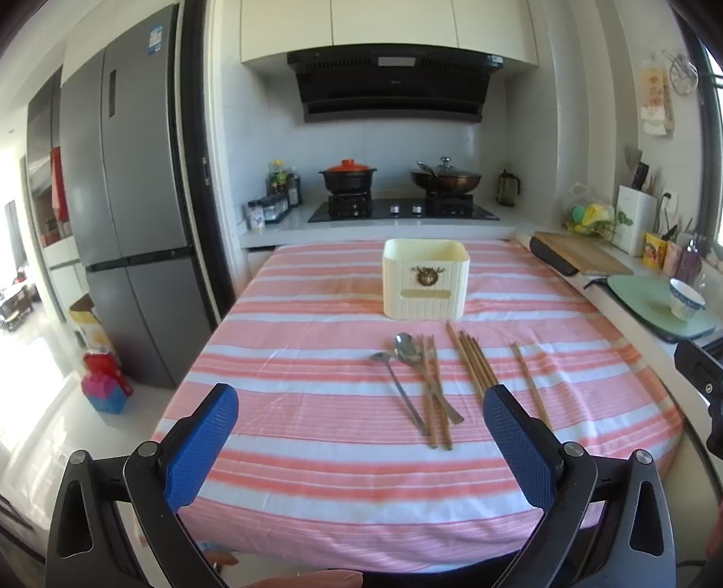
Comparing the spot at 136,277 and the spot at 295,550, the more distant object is the spot at 136,277.
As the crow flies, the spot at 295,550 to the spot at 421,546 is 126 mm.
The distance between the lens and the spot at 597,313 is 528 mm.
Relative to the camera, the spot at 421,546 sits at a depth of 201 mm.
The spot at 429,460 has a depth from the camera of 294 mm.
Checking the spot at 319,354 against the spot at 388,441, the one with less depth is the spot at 388,441.
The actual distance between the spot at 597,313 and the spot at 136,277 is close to 1648 mm.
